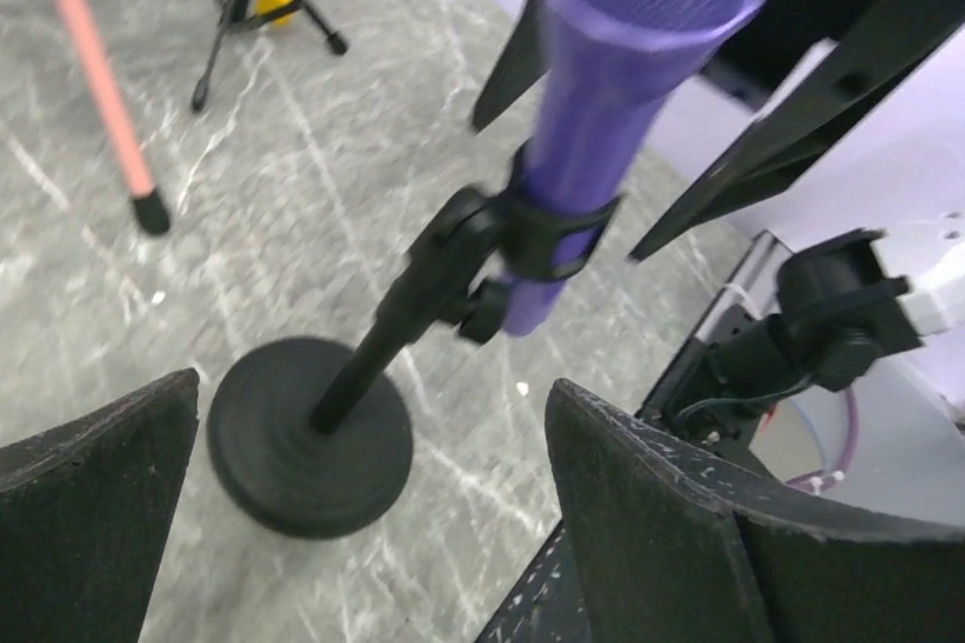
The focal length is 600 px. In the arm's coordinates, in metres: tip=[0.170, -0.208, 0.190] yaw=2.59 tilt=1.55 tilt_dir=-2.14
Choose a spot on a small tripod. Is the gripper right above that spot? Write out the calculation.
Small tripod: pixel (236, 22)
Going straight down, the gripper lands at: (227, 564)
Offset right in the picture ≈ -0.071 m
Offset up in the picture ≈ 0.396 m
Picture right, in the arm's axes = (cos(yaw), sin(yaw)) = (cos(2.59), sin(2.59)) = (-0.852, 0.524)
Picture up, in the arm's axes = (-sin(yaw), cos(yaw)) = (-0.524, -0.852)
Move = offset right * picture right + offset up * picture up = -0.071 * (-0.852, 0.524) + 0.396 * (-0.524, -0.852) = (-0.147, -0.375) m
New position = tip + move = (0.170, -0.208) + (-0.147, -0.375) = (0.023, -0.583) m
Length of the move = sqrt((-0.147)^2 + (-0.375)^2) = 0.403 m
Lined up (within 0.02 m)? 0.403 >= 0.02, so no
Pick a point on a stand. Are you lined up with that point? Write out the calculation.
Stand: pixel (309, 432)
Going straight down, the gripper lands at: (227, 564)
Offset right in the picture ≈ 0.028 m
Offset up in the picture ≈ 0.065 m
Picture right, in the arm's axes = (cos(yaw), sin(yaw)) = (cos(2.59), sin(2.59)) = (-0.852, 0.524)
Picture up, in the arm's axes = (-sin(yaw), cos(yaw)) = (-0.524, -0.852)
Move = offset right * picture right + offset up * picture up = 0.028 * (-0.852, 0.524) + 0.065 * (-0.524, -0.852) = (-0.058, -0.041) m
New position = tip + move = (0.170, -0.208) + (-0.058, -0.041) = (0.112, -0.249) m
Length of the move = sqrt((-0.058)^2 + (-0.041)^2) = 0.071 m
Lined up (within 0.02 m)? 0.071 >= 0.02, so no
